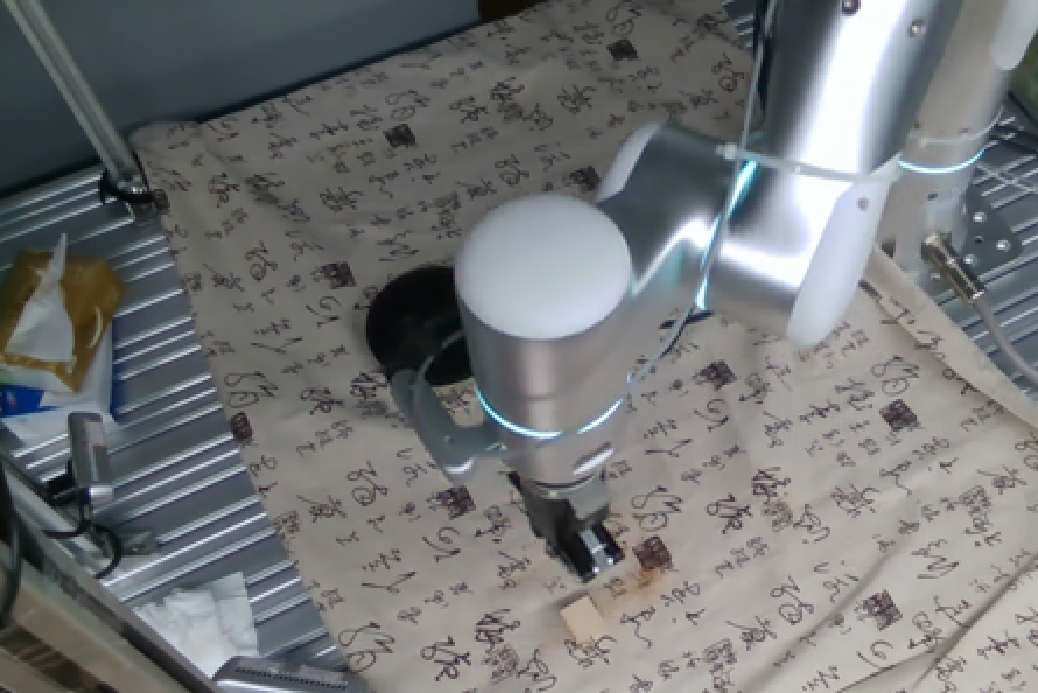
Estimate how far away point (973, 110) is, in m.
1.008
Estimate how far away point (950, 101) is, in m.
0.997
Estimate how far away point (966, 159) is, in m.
1.080
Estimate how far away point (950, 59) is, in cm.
96.2
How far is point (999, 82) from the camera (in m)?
0.986
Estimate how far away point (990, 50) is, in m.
0.938
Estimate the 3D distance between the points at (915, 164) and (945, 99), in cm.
9.0
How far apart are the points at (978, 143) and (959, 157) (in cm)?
2.2
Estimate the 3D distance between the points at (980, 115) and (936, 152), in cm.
5.6
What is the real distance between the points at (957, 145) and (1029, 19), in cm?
16.5
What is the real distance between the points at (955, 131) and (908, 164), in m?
0.063
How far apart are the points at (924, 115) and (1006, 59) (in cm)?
9.1
